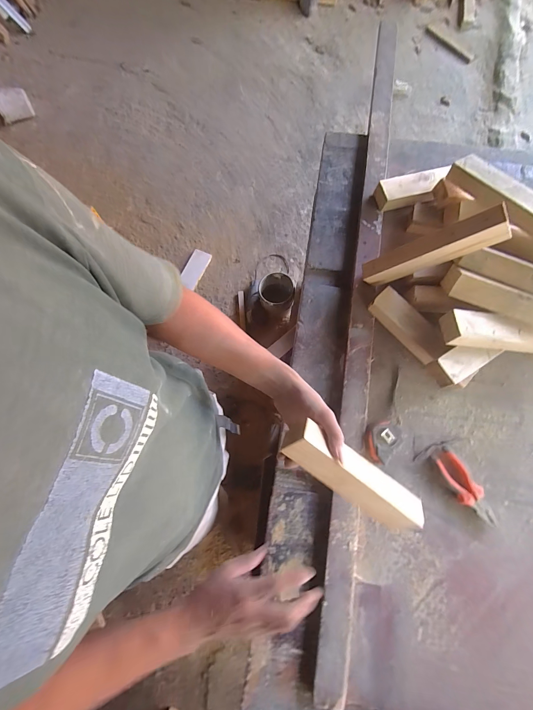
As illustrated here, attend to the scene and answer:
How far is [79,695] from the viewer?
314 millimetres

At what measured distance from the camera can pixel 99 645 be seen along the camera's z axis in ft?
1.112

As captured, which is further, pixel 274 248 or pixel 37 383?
pixel 274 248

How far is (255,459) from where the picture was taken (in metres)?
1.454

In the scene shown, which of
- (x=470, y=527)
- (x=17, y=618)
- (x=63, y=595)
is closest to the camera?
(x=17, y=618)

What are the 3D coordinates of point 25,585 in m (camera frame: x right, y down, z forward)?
(-0.143, 0.137, 0.167)

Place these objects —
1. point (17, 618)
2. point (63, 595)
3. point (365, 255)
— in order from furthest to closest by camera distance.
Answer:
1. point (365, 255)
2. point (63, 595)
3. point (17, 618)

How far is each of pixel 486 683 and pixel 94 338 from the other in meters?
0.844

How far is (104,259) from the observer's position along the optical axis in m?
0.250

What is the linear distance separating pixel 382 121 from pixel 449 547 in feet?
3.423

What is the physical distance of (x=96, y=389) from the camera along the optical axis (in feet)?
0.656

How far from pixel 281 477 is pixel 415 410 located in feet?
1.056

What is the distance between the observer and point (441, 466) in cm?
58.8

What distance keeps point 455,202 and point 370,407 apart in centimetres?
49.7

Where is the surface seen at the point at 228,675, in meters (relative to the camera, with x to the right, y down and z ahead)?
(-0.167, 1.384, 1.218)

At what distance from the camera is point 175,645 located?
357 mm

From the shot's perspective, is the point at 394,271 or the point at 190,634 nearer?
the point at 190,634

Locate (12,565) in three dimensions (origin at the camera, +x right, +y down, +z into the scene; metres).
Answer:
(-0.145, 0.120, 0.160)

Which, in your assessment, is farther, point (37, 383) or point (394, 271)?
point (394, 271)

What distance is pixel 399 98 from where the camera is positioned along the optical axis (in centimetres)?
198.3

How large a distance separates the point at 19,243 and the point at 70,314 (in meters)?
0.048

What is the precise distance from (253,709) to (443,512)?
1.619 feet

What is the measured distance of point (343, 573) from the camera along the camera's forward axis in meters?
0.533
